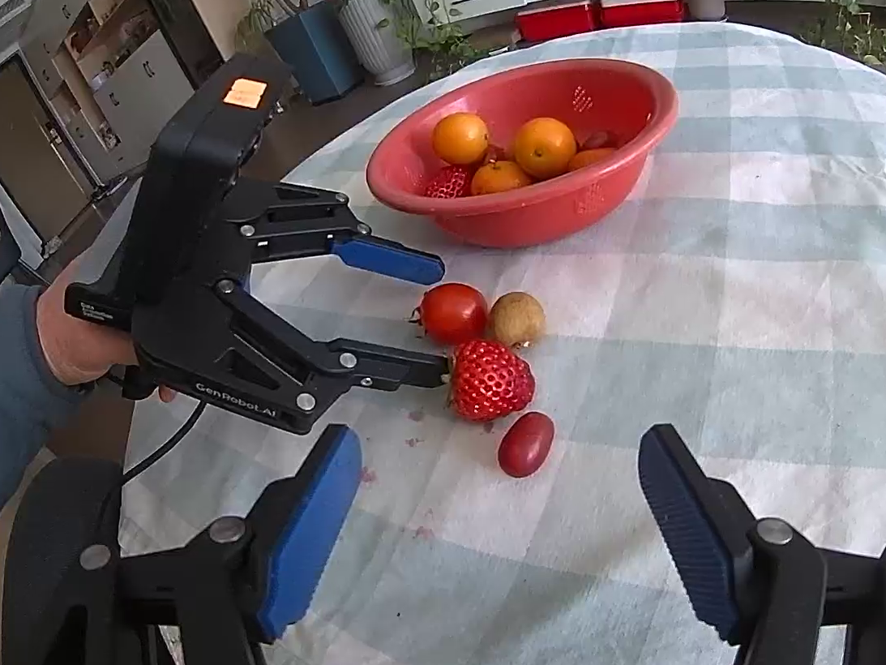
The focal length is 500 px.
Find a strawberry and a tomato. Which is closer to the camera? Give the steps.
Strawberry: at (492, 383), depth ≈ 20.0 cm
Tomato: at (451, 313), depth ≈ 23.6 cm
Depths: 20.0 < 23.6
Closer to the camera: strawberry
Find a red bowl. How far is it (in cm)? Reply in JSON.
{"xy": [622, 97], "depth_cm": 30.9}
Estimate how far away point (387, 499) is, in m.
0.201
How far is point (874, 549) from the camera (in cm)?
11.8
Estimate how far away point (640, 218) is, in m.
0.273
